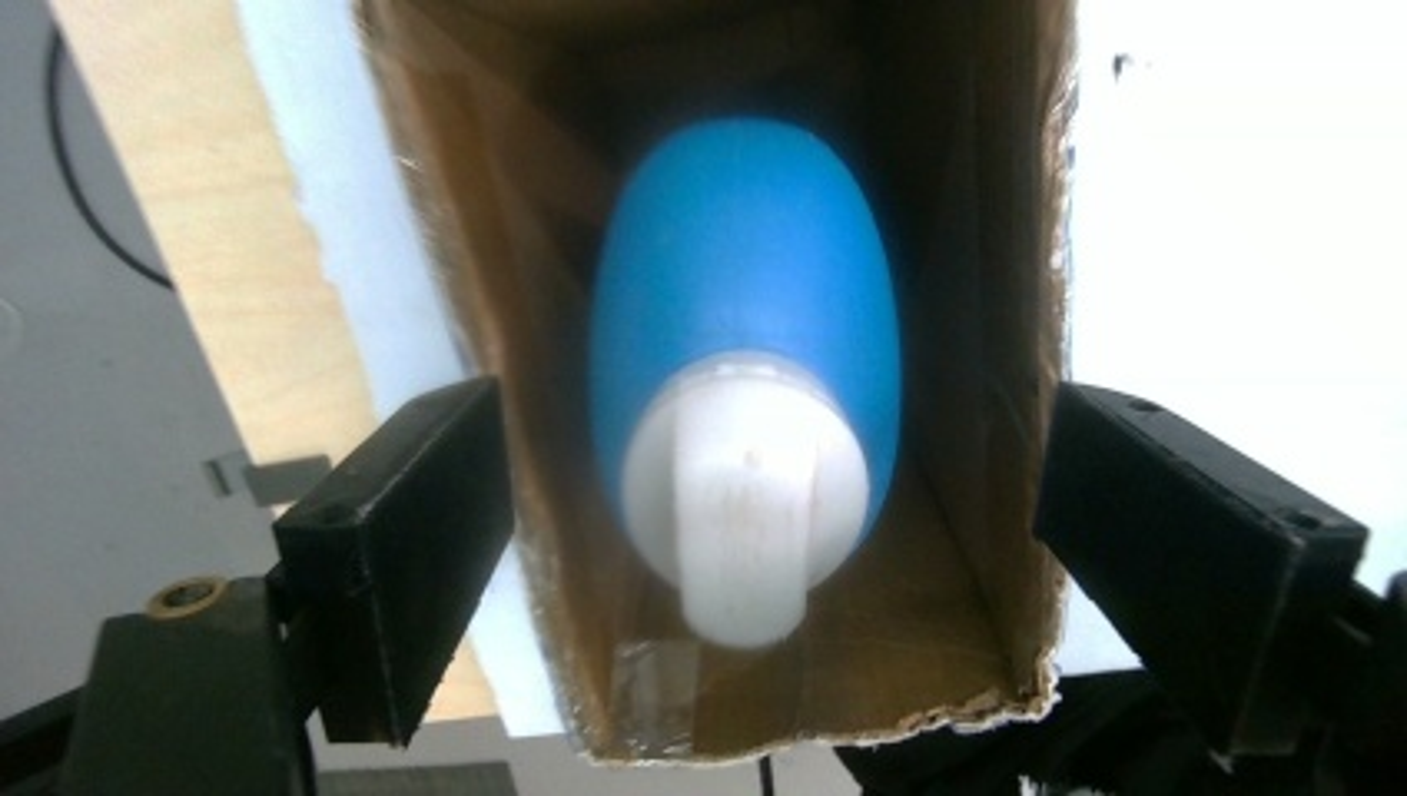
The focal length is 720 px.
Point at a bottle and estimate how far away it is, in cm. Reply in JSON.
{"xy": [744, 323], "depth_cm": 10.6}
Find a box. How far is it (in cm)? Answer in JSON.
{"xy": [535, 87], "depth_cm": 17.0}
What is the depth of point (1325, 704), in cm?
6.6
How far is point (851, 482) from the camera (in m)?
0.09
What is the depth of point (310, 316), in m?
0.31
